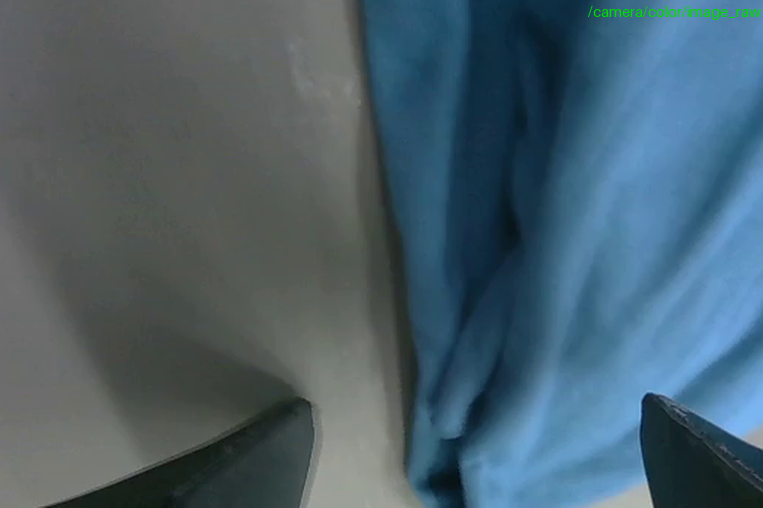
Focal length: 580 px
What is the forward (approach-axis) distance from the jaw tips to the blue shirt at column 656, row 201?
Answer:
~3 centimetres.
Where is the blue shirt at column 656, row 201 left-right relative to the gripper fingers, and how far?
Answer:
4 centimetres to the right.
